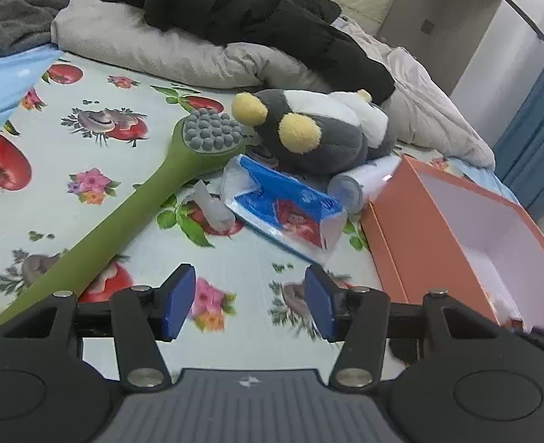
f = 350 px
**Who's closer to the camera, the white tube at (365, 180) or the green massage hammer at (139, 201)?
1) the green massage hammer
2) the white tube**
1

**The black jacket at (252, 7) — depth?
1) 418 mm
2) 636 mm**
2

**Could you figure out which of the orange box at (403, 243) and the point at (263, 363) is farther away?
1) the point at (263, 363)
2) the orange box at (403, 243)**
2

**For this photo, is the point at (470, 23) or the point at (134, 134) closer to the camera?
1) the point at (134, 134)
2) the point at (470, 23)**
1

